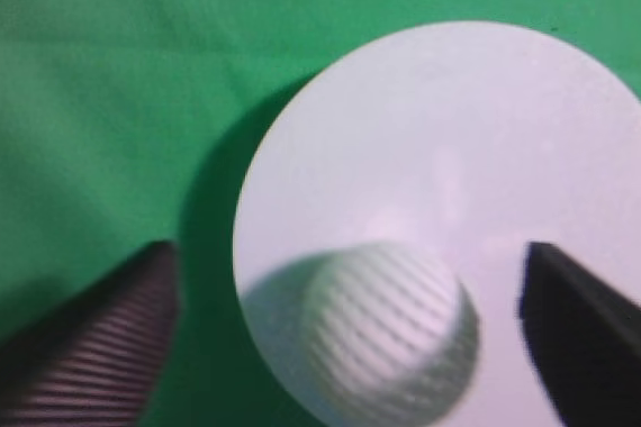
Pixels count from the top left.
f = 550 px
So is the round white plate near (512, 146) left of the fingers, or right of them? right
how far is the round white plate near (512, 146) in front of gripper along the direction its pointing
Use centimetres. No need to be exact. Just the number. 4
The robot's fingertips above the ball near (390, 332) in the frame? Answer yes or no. yes
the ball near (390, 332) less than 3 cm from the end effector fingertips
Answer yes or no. yes
